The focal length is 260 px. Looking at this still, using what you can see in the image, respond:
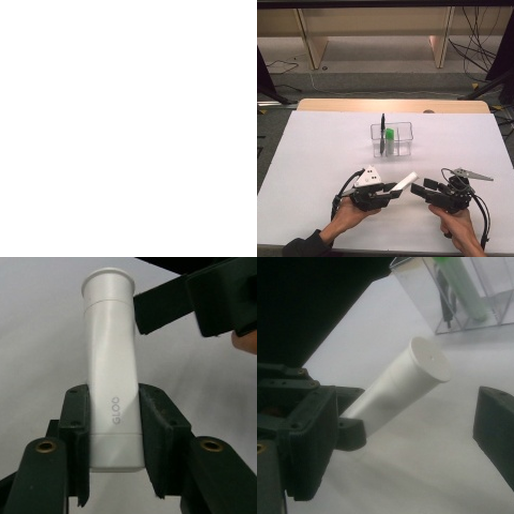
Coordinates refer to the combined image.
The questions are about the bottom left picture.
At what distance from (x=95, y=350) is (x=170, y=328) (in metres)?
0.23

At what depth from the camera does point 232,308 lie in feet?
0.34

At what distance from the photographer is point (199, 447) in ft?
0.22

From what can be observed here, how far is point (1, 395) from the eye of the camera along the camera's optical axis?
185mm

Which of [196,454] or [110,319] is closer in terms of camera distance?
[196,454]

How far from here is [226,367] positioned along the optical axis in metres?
0.28

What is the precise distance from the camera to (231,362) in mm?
293

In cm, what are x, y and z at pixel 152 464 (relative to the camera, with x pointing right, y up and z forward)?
(0.7, -2.3, 7.7)

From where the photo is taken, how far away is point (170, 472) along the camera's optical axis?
72 millimetres

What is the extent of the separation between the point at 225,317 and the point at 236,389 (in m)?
0.17

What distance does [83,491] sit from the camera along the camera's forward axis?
0.07 metres

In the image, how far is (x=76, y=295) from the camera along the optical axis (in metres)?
0.31

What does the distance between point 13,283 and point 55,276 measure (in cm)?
6.1

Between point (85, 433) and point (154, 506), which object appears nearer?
point (85, 433)

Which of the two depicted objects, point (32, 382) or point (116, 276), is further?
point (32, 382)

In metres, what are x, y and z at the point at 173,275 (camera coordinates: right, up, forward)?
(0.071, 0.178, 0.425)

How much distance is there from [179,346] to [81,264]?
0.21 metres
